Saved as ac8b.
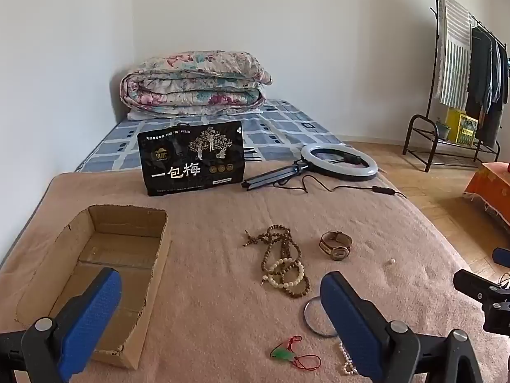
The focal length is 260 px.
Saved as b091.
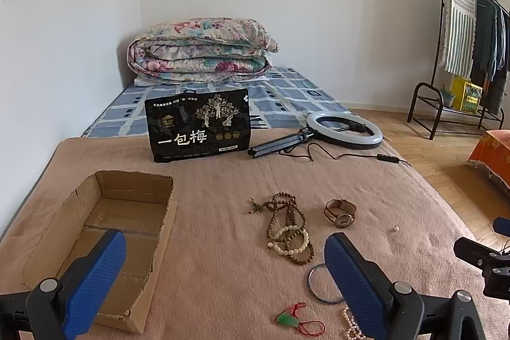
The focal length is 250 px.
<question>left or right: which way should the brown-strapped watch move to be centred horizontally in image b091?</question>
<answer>Left</answer>
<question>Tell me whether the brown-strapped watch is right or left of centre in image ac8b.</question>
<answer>Right</answer>
